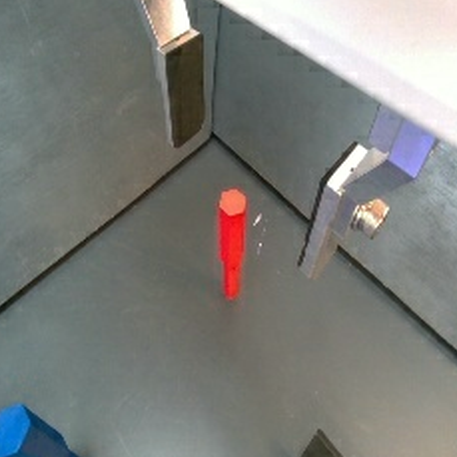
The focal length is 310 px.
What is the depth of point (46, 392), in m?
0.28
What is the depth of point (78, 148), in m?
0.34
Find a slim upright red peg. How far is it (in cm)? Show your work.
Pixel: (232, 240)
Endpoints: (232, 188), (232, 298)
Size in the image = 298 - 188 = 110 px
Actual size ≈ 10.1 cm
Distance = focal length * actual size / size in the image = 310 * 10.1 / 110 = 28.5 cm
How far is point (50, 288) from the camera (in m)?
0.33
